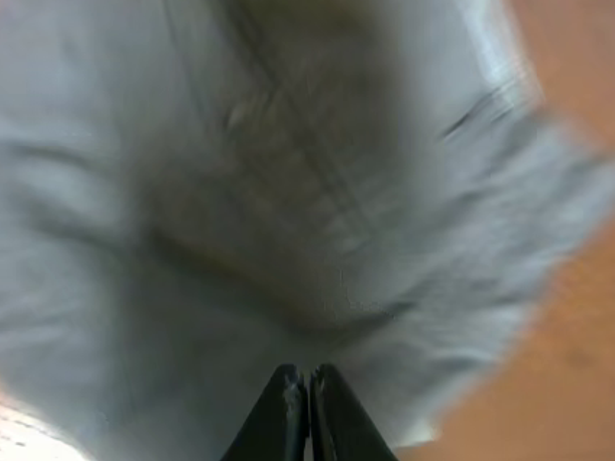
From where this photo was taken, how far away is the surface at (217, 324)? 254 millimetres.
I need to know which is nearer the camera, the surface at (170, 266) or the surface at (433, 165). The surface at (170, 266).
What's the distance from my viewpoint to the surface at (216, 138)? 256 millimetres.
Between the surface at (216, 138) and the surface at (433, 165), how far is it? 132 millimetres.
